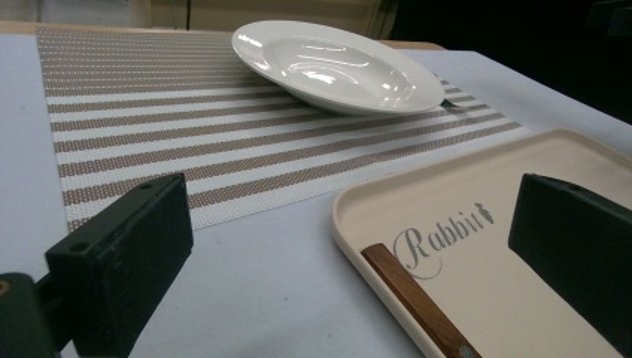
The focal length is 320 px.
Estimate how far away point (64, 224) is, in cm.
15.1
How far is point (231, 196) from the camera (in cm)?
19.0
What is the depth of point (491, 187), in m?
0.26
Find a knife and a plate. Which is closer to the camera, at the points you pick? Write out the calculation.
Knife: at (416, 303), depth: about 14.5 cm
Plate: at (336, 63), depth: about 38.3 cm
Depths: 14.5 < 38.3
Answer: knife
